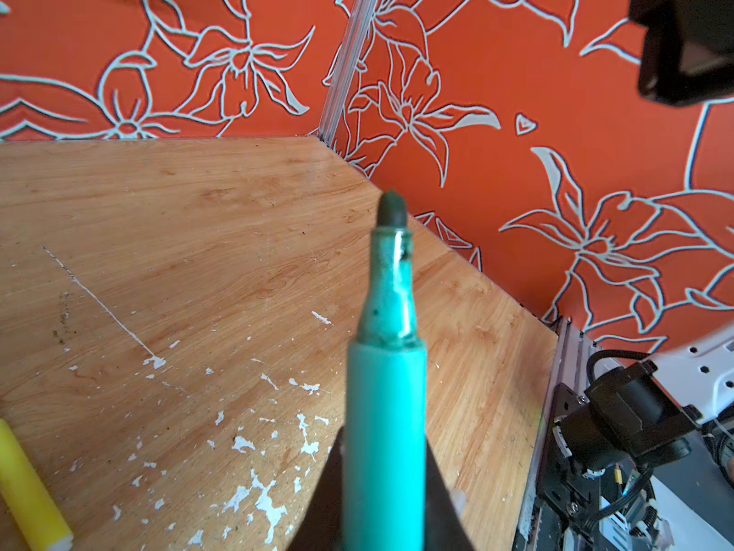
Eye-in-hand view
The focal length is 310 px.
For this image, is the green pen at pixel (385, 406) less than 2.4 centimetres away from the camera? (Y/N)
N

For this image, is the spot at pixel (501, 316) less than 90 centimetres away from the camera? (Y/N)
Y

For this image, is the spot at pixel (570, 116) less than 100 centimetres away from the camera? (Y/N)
Y

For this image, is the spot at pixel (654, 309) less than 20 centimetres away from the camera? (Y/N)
N

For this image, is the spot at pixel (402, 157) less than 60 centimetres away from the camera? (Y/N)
N

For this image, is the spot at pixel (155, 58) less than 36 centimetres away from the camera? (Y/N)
N

